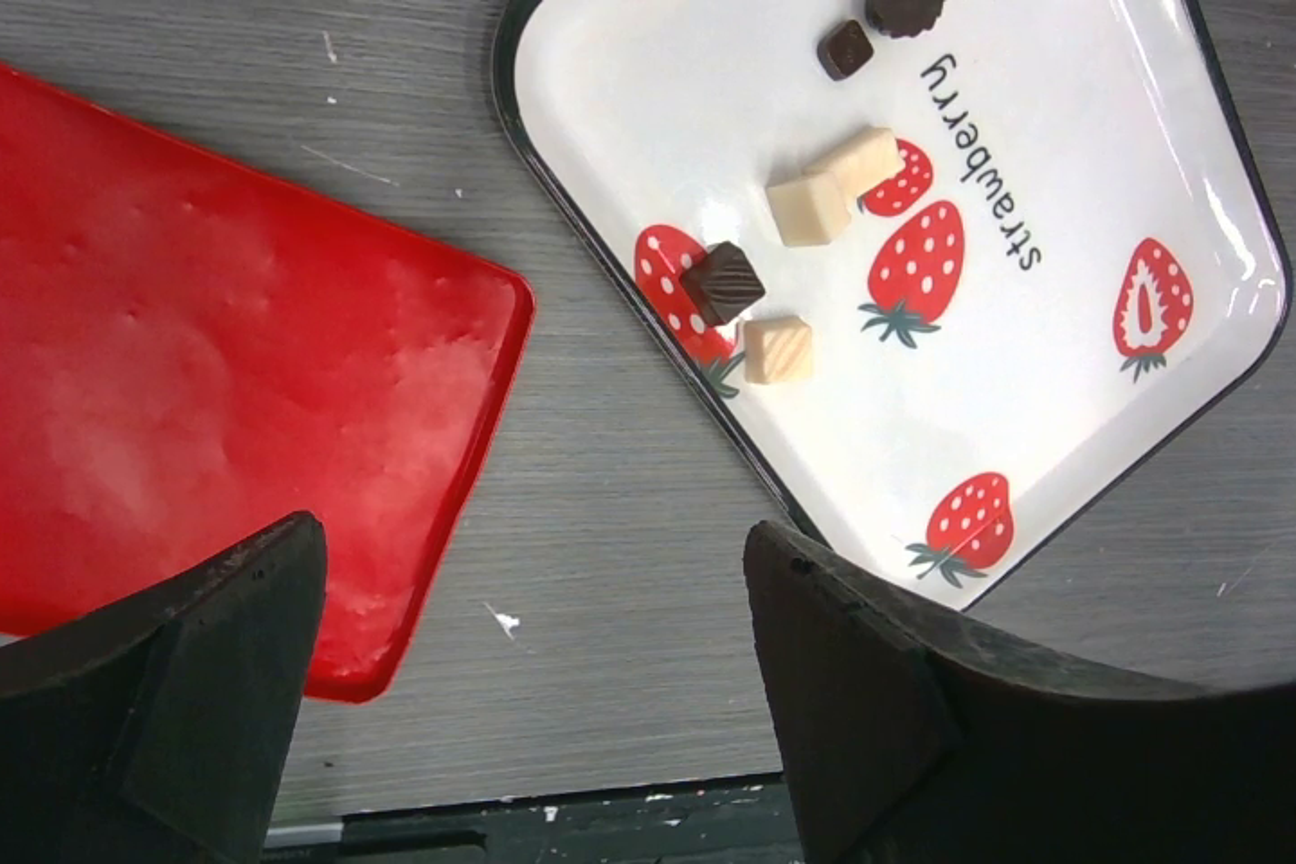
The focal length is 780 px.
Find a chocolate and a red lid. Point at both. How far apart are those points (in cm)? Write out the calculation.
Chocolate: at (722, 287), depth ≈ 31.7 cm
Red lid: at (128, 351), depth ≈ 29.2 cm
Offset across the image ≈ 23.1 cm
Depth offset = 31.7 - 29.2 = 2.5 cm
Total distance = √(offset across the image² + depth offset²) = √(23.1² + 2.5²) = 23.2 cm
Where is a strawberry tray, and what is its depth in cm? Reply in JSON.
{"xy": [1041, 301], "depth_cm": 36.7}
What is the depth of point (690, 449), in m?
0.353
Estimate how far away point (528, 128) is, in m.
0.294
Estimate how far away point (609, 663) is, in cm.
37.7
